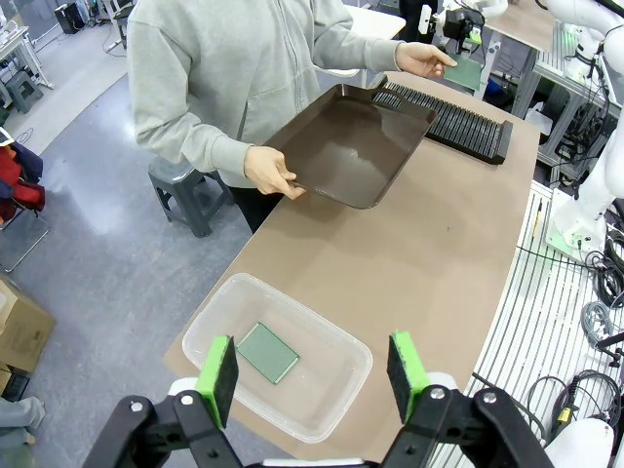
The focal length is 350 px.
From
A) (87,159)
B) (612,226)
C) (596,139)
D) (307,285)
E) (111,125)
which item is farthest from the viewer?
(111,125)

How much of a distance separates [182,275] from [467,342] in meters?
1.500

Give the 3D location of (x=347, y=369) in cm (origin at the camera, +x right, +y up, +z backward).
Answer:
(7.1, -26.7, -68.1)

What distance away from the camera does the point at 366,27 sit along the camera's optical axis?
130.3cm

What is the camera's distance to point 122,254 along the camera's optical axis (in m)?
1.862

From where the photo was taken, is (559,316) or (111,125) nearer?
(559,316)

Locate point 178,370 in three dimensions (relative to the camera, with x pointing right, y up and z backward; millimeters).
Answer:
(-292, -291, -693)

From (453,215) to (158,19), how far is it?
2.643ft

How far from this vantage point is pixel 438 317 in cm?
72.4

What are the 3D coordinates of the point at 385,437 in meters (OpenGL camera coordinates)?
(0.144, -0.393, -0.606)

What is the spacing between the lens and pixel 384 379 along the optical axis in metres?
0.666

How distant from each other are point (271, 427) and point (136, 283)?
1450 mm

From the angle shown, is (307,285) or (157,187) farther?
(157,187)

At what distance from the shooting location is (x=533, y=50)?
1.637 meters

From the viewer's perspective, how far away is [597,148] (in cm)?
159.0

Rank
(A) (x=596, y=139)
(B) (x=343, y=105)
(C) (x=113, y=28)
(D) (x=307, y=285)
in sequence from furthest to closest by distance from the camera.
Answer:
(C) (x=113, y=28)
(A) (x=596, y=139)
(B) (x=343, y=105)
(D) (x=307, y=285)

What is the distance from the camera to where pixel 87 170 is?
2240 mm

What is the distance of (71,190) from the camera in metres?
2.149

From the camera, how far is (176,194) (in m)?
1.601

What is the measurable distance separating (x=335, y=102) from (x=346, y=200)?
328 millimetres

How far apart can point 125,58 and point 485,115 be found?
362.4cm

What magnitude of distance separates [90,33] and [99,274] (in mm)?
4079

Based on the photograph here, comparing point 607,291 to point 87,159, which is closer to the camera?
point 607,291
